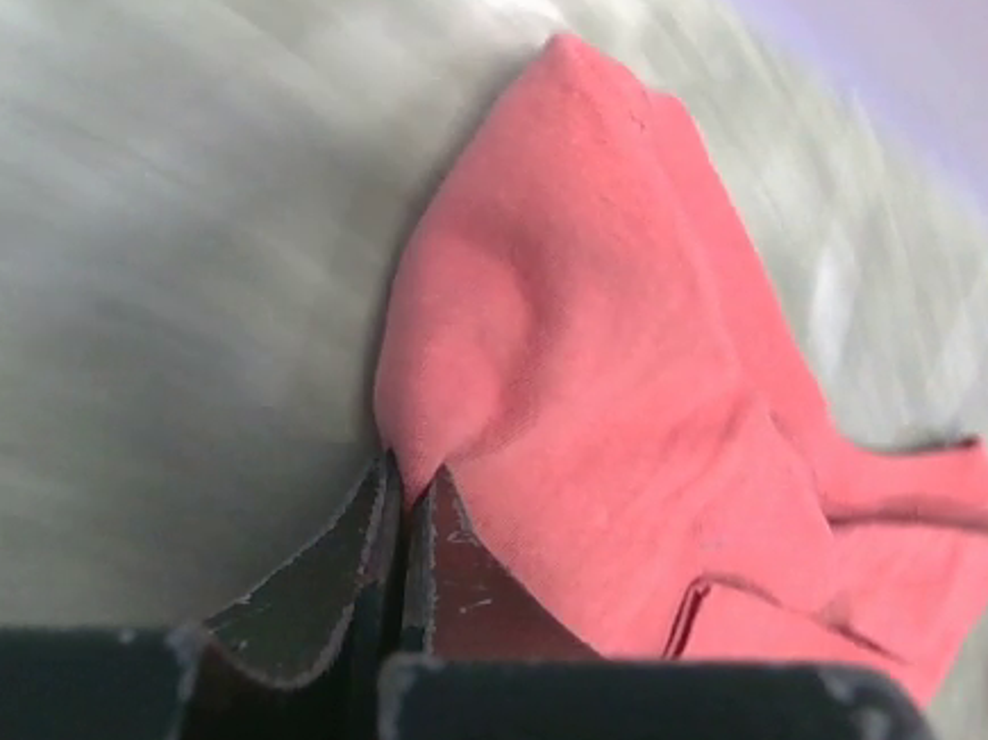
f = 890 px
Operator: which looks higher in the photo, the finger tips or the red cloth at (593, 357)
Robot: The red cloth at (593, 357).
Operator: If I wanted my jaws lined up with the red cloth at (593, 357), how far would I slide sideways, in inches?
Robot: 1.3 in right.
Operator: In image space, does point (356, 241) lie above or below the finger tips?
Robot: Above.
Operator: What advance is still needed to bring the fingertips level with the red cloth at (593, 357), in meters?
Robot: Roughly 0.028 m.
